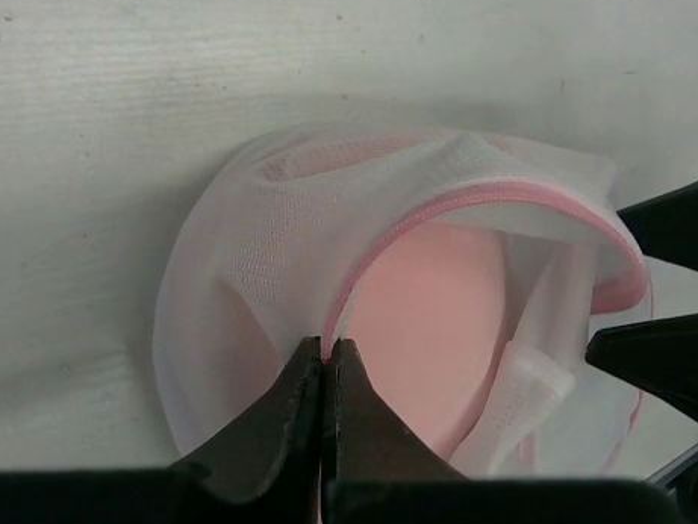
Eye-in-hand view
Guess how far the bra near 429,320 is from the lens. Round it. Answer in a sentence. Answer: The bra near 429,320 is at a depth of 23 centimetres.
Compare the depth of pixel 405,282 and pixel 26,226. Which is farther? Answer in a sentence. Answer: Comparing pixel 26,226 and pixel 405,282, the more distant object is pixel 405,282.
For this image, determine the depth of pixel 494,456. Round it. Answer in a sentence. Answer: Looking through the camera, pixel 494,456 is about 21 centimetres away.
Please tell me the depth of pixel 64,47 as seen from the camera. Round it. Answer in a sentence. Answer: From where the picture was taken, pixel 64,47 is about 18 centimetres away.
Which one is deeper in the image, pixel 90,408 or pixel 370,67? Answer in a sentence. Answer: As for pixel 370,67 and pixel 90,408, the farther away is pixel 370,67.
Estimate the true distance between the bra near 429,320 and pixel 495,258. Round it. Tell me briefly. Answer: Straight-line distance, the bra near 429,320 to pixel 495,258: 4 centimetres.
